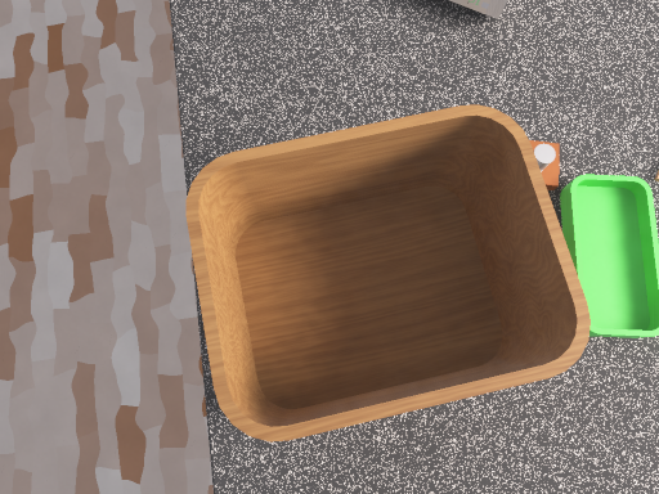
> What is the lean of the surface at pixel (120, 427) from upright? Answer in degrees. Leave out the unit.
90
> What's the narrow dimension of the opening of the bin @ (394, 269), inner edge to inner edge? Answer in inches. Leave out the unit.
6.8
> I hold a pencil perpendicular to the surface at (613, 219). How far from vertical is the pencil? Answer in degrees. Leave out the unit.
0
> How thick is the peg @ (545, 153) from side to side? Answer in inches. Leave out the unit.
0.8
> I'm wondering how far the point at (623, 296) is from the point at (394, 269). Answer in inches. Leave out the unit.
8.4
